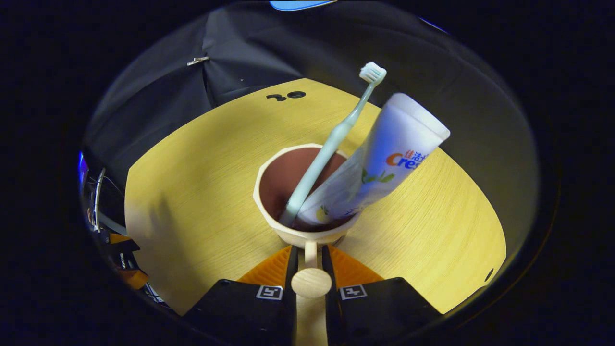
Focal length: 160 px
the spot at <186, 161> depth: 26.5 cm
farther object (the spot at <227, 257> | the spot at <314, 83>): the spot at <314, 83>
the spot at <179, 207> depth: 20.3 cm
